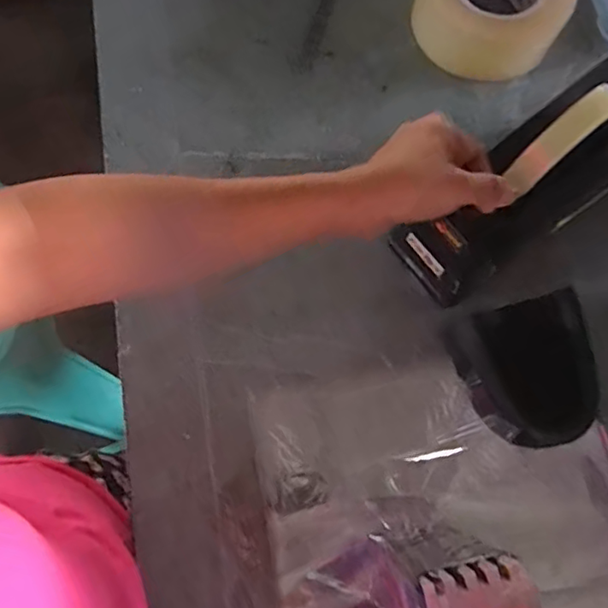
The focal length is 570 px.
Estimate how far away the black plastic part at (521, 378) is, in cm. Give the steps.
Endpoints: (508, 304), (543, 448)
Physical size ≈ 11.0 cm
Size in pixels = sqrt((543 - 508)^2 + (448 - 304)^2) = 148 px
Distance = focal length * physical size / size in pixels = 570 * 11.0 / 148 = 42.4 cm
